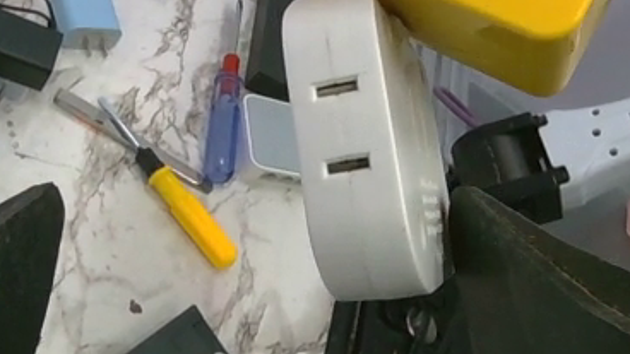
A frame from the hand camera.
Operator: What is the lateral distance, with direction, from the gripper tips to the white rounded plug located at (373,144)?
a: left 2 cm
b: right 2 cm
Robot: b
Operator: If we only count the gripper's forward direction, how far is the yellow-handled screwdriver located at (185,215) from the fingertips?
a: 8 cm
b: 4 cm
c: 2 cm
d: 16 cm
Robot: d
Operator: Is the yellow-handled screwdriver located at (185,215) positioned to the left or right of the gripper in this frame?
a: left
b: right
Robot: a
